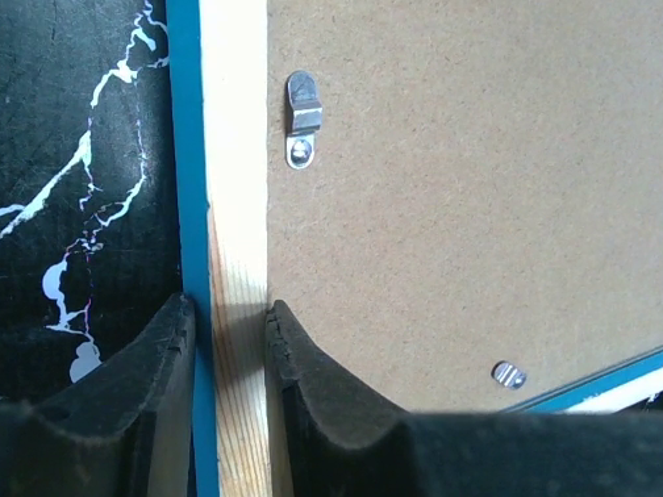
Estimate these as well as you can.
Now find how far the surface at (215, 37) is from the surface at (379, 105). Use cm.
5.1cm.
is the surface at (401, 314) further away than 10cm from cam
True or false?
True.
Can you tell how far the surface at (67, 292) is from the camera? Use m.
0.129m.
